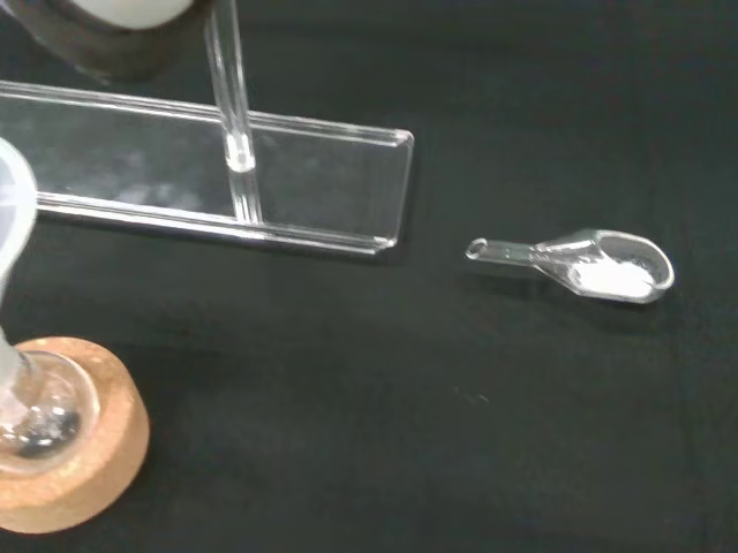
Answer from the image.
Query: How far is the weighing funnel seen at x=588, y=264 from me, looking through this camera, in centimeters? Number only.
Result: 38.4
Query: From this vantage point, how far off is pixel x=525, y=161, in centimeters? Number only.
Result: 44.1
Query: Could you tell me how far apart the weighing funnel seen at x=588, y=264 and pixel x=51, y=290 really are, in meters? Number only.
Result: 0.286
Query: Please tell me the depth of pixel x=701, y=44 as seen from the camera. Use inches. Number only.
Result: 20.5
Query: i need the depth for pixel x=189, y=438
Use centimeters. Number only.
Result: 32.4
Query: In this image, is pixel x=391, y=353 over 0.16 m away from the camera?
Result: Yes.
